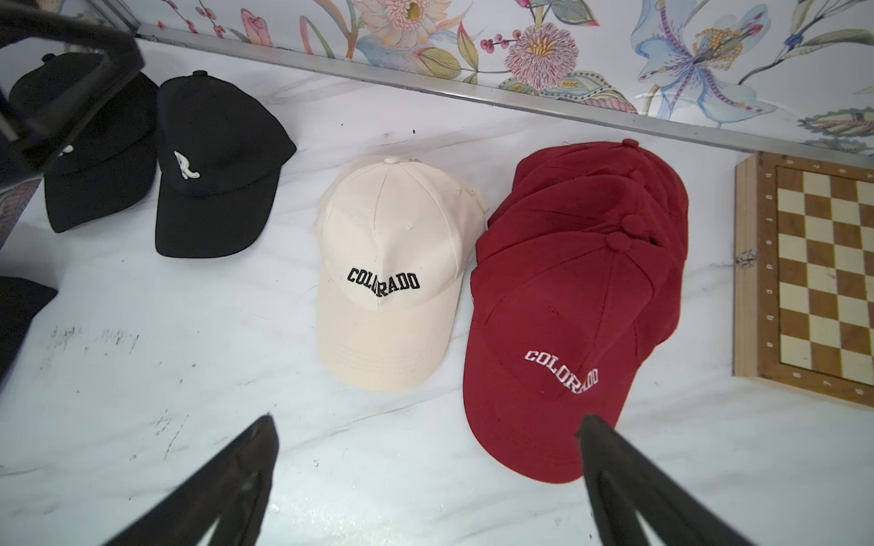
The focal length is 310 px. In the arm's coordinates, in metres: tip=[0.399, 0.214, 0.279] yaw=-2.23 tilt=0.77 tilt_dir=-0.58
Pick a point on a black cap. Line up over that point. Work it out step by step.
Black cap: pixel (226, 146)
Where the gripper would land: (446, 385)
Error right in the picture ~ -0.260 m
Error up in the picture ~ 0.249 m
Picture right, in the arm's axes = (cos(yaw), sin(yaw)) = (cos(-2.23), sin(-2.23)) = (-0.612, -0.790)
Picture up, in the arm's axes = (-sin(yaw), cos(yaw)) = (0.790, -0.612)
Move = error right * picture right + error up * picture up = -0.260 * (-0.612, -0.790) + 0.249 * (0.790, -0.612) = (0.356, 0.053) m
Target = tip + move = (0.399, 0.214) + (0.356, 0.053) = (0.755, 0.267) m
Length of the move = sqrt(0.356**2 + 0.053**2) = 0.360 m
Already lined up (within 0.02 m)? 0.360 >= 0.02, so no
